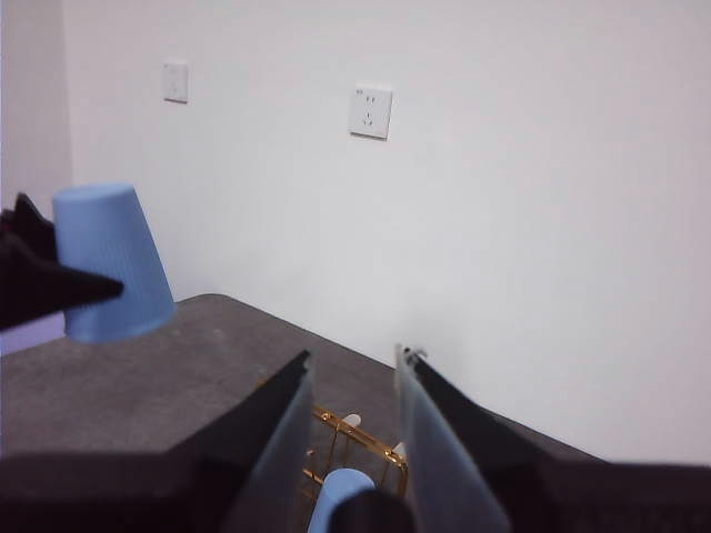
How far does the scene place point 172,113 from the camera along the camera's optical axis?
1.190 meters

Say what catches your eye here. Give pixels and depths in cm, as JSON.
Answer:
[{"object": "rack", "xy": [356, 434], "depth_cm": 57.7}]

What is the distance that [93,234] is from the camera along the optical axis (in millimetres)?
311

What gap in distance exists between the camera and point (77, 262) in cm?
31.2

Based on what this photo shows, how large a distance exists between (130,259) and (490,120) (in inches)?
25.89

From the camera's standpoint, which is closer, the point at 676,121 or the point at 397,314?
the point at 676,121

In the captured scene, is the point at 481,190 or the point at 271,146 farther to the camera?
the point at 271,146

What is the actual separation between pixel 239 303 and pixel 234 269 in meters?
0.087

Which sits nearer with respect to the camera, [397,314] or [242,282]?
[397,314]

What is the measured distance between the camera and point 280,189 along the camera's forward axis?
1.088 meters

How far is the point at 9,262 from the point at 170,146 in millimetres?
1014

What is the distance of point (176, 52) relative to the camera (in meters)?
1.132

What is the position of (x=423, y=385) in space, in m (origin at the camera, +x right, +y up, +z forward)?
(0.013, -0.026, 0.107)

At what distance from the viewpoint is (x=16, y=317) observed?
11.61 inches

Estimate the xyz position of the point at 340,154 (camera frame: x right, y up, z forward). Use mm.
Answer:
(-47, 217, 987)

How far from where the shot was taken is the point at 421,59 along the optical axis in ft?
2.810

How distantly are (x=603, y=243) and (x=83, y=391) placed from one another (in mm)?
881

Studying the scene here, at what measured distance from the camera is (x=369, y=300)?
1048 mm
